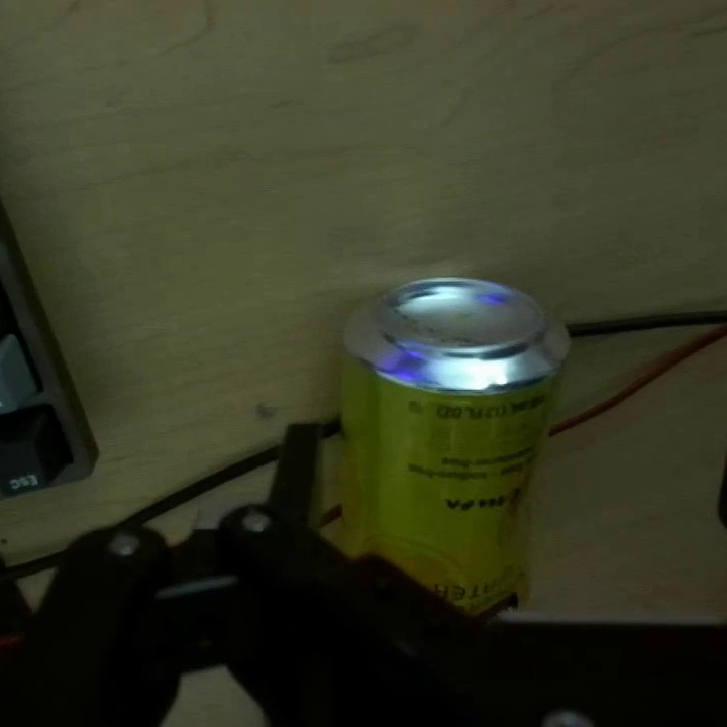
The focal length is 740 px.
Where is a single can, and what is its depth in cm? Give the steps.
Location: (442, 460)
Edges: (341, 421), (537, 457)
Size in the image = sqrt((537 - 341)^2 + (457 - 421)^2) = 199 px
Physical size: about 5.9 cm
Distance from the camera = focal length * physical size / size in the image = 740 * 5.9 / 199 = 21.9 cm
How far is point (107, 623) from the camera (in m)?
0.091
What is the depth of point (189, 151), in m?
0.214
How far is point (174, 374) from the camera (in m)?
0.241
